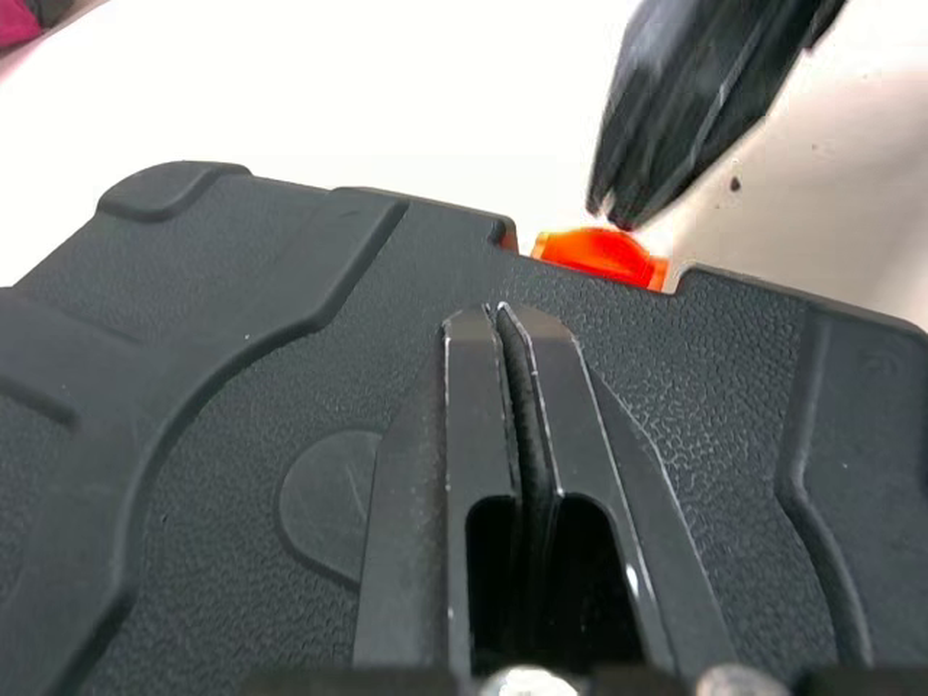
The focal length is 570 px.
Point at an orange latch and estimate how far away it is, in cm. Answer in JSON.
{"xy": [598, 254], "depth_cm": 12.9}
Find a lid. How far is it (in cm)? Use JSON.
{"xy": [260, 435], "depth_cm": 10.6}
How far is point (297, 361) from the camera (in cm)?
11.8
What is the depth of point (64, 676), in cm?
8.4
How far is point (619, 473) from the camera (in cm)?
6.0
